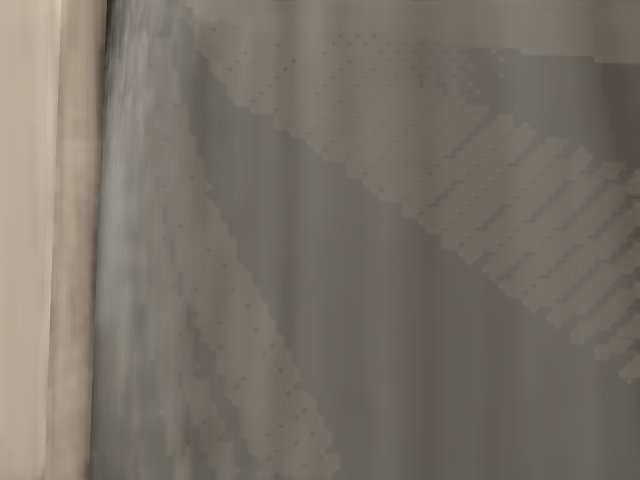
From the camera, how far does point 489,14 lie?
0.285 ft

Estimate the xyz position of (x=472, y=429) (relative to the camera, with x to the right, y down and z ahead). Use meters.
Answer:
(0.033, 0.041, 0.087)

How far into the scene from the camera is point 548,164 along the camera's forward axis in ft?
0.248

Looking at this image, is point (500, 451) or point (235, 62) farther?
point (235, 62)

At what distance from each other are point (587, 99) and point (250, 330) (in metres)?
0.155

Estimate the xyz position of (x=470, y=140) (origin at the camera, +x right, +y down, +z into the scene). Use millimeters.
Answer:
(34, -22, 90)

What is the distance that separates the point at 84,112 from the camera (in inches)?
32.76

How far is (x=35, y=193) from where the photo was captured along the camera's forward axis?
0.064m

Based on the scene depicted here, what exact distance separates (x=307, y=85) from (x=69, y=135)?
0.856 m

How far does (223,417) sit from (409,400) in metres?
0.142

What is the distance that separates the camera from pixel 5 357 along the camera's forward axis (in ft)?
0.097

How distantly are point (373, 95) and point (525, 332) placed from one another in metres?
0.077

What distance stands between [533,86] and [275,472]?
6.34 inches

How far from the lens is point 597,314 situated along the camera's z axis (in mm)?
68

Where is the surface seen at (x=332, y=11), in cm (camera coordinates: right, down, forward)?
(0.4, -7.9, 13.7)

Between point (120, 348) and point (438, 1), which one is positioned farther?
point (120, 348)

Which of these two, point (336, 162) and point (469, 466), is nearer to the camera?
point (469, 466)

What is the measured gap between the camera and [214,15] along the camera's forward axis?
0.244m

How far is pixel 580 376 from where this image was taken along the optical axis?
0.229 feet

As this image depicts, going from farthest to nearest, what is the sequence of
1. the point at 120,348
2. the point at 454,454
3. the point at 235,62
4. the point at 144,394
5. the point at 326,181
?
the point at 120,348 → the point at 144,394 → the point at 235,62 → the point at 326,181 → the point at 454,454

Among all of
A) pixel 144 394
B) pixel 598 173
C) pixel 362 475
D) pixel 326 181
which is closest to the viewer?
pixel 598 173

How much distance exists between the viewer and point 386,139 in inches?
4.44

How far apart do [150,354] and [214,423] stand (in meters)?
0.177
